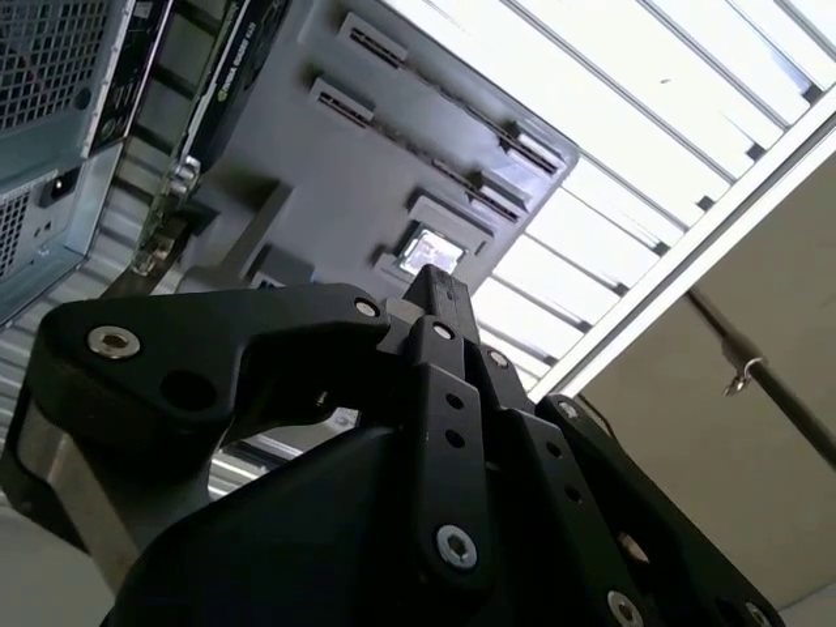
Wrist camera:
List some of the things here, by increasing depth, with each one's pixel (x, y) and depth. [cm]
1. metal computer case: [73, 75], 22.2 cm
2. dark metal rod: [805, 421], 44.9 cm
3. dark metal rod: [719, 324], 57.7 cm

